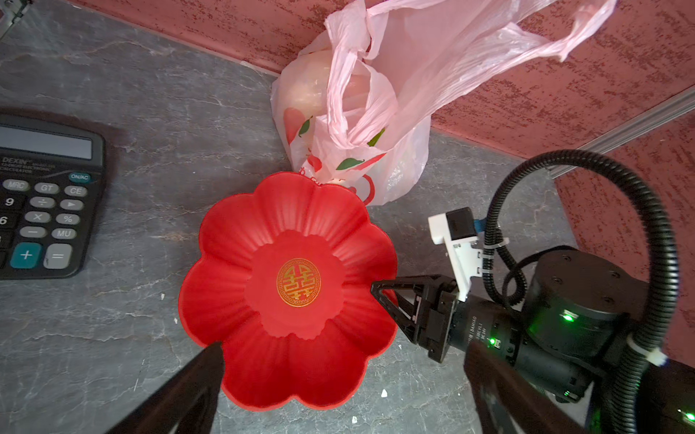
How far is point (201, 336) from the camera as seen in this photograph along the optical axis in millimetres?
230

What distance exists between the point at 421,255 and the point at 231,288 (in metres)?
0.302

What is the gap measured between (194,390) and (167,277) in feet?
0.848

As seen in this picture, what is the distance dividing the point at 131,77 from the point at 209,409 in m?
0.440

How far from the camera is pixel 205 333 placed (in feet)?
0.772

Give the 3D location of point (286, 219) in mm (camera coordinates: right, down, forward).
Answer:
(-82, 5, 344)

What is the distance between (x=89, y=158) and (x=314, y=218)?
25.7 cm

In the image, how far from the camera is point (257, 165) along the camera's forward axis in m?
0.370

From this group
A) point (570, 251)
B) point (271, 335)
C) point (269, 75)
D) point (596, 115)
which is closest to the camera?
point (570, 251)

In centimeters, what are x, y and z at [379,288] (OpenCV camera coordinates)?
(4.3, 8.5, 30.5)

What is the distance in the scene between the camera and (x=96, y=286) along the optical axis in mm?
250

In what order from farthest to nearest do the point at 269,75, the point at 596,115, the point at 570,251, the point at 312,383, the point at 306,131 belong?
1. the point at 596,115
2. the point at 269,75
3. the point at 306,131
4. the point at 312,383
5. the point at 570,251

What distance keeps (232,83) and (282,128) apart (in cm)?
12.3

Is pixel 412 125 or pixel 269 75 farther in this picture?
pixel 269 75

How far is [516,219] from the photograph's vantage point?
1.863 feet

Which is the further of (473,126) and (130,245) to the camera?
(473,126)

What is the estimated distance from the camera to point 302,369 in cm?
27.1

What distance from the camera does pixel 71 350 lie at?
0.745ft

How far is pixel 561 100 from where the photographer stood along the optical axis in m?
0.535

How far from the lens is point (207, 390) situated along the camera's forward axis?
0.079 meters

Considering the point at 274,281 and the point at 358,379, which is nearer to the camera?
the point at 358,379

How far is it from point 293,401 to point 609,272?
1.042ft

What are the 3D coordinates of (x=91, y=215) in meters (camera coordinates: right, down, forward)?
(-0.265, 0.000, 0.254)
